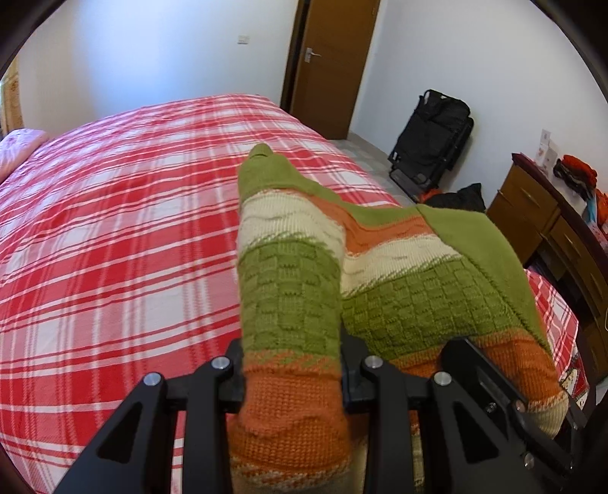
Of pixel (306,89) and pixel (238,421), nearest the camera position is pixel (238,421).
The z-distance from the camera to pixel (386,435) is 0.05 m.
Of pixel (286,144) and pixel (317,356), the one with the larger depth is pixel (286,144).
